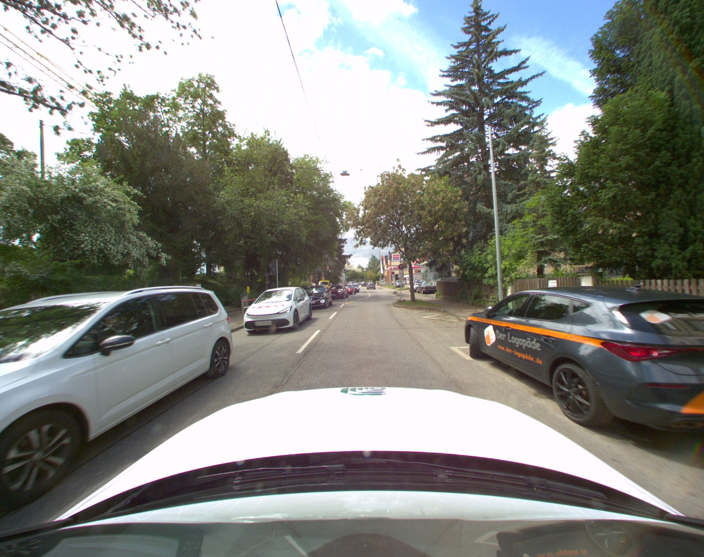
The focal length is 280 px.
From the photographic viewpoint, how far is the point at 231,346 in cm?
552

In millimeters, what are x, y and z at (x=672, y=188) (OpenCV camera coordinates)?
(6750, -1853, 5697)

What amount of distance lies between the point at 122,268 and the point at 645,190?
18291mm

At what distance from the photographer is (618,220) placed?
6.45 metres

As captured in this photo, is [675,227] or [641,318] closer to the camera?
[641,318]

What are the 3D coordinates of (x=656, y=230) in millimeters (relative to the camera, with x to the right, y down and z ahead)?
(6408, -988, 5703)

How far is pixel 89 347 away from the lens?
109 inches

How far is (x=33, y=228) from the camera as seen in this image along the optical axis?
10.1 meters

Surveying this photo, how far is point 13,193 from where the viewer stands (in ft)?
30.9

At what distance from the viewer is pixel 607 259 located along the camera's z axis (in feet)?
21.1

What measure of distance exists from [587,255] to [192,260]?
17305 millimetres

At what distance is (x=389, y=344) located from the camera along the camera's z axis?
267 inches

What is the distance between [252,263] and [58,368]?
2304 cm

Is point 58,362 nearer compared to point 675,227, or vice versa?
point 58,362

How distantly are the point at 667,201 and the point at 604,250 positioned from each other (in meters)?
1.34

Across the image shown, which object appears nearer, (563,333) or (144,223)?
(563,333)

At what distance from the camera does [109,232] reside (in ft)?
38.2

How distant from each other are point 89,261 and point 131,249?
1.42m

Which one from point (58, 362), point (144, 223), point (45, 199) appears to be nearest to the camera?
point (58, 362)

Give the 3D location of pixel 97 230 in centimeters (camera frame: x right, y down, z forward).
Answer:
(-965, -180, 1089)

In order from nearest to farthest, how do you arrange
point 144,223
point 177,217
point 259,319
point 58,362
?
point 58,362
point 259,319
point 144,223
point 177,217

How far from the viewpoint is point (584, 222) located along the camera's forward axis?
6.68 metres

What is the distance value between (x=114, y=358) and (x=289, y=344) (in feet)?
13.9
